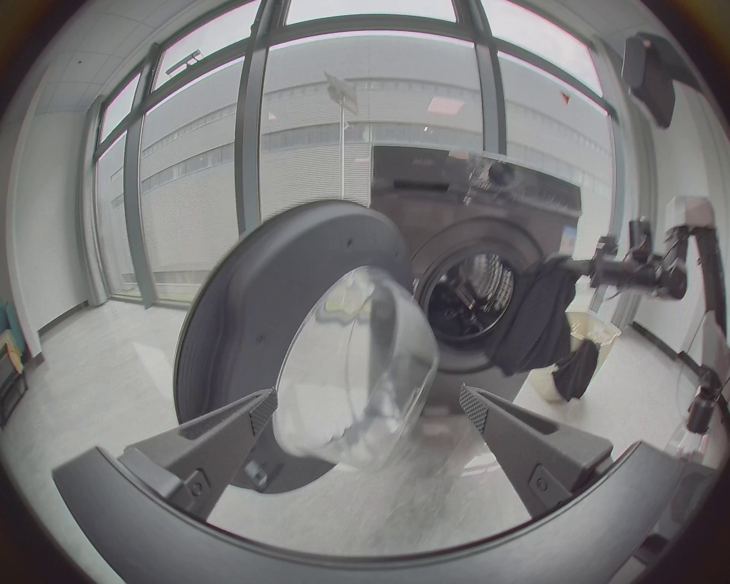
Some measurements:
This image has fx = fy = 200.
Report the depth value at the door seen at (305, 334). [inches] Use a full sentence.
=> The camera sees the door seen at (305, 334) at a depth of 7.2 in.
